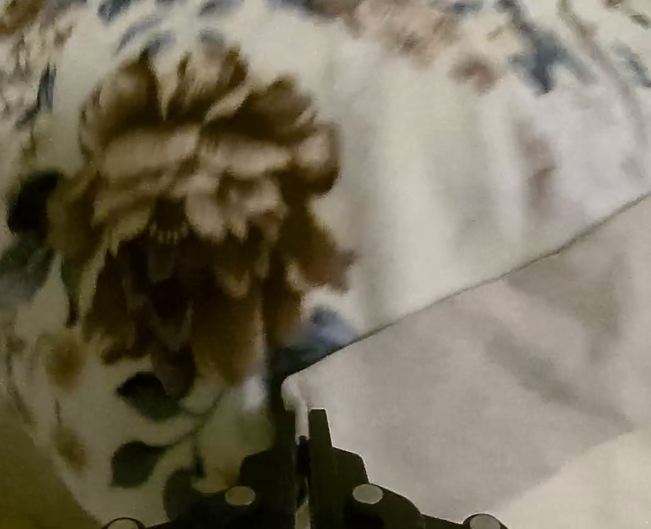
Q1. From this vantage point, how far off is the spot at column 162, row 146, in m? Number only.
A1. 0.135

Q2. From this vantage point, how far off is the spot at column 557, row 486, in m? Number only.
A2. 0.107

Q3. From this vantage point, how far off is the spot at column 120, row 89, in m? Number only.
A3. 0.141

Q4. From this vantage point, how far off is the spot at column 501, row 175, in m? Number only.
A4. 0.124

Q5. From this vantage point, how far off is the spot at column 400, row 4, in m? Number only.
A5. 0.144

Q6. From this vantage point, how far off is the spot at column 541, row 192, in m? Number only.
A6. 0.123

